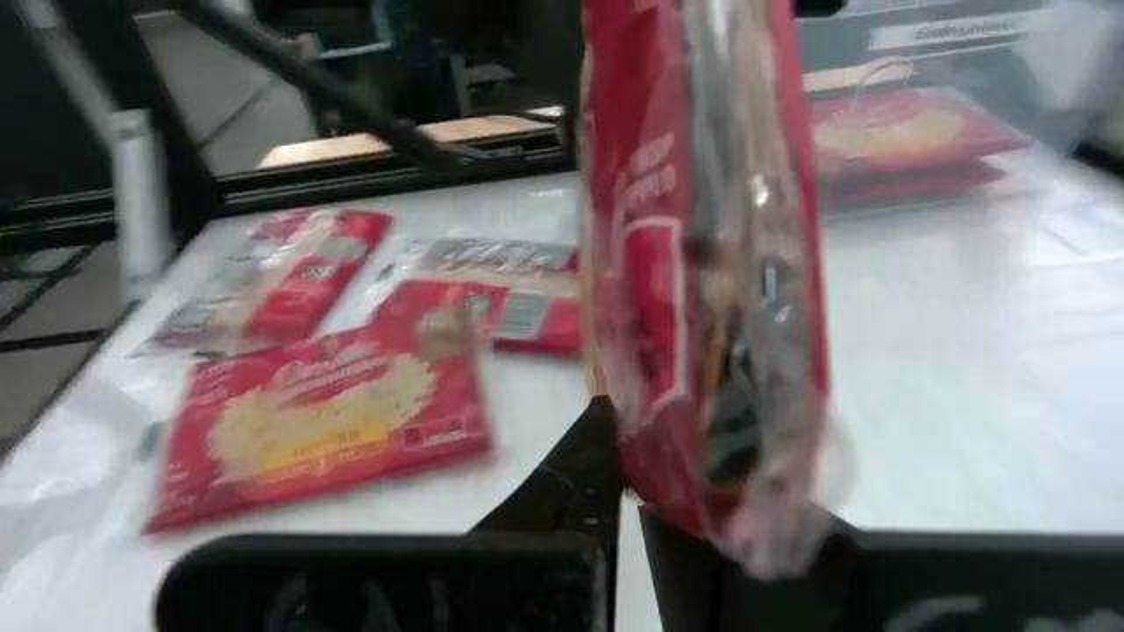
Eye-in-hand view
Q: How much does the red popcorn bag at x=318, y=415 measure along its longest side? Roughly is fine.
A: 16 centimetres
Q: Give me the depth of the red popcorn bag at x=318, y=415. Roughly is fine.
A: 28 centimetres
